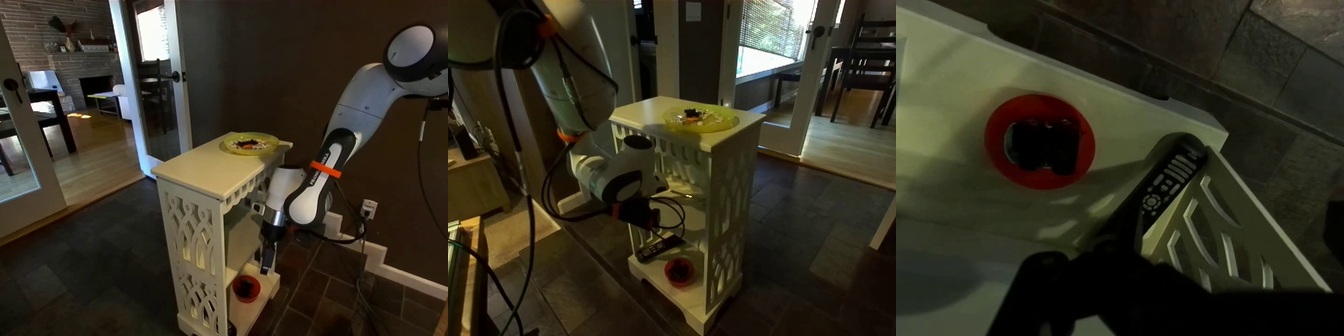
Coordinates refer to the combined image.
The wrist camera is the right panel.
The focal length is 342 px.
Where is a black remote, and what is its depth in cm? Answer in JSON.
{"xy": [1166, 181], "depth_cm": 47.6}
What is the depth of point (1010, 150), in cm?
39.0
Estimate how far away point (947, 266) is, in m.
0.41
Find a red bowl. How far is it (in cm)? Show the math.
Pixel: (995, 139)
Edges: (1027, 187), (1052, 96)
Size in the image = √((1052 - 1027)² + (187 - 96)²) = 94 px
True size ≈ 11.5 cm
Distance = focal length × true size / size in the image = 342 × 11.5 / 94 = 41.8 cm
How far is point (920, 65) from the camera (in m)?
0.36
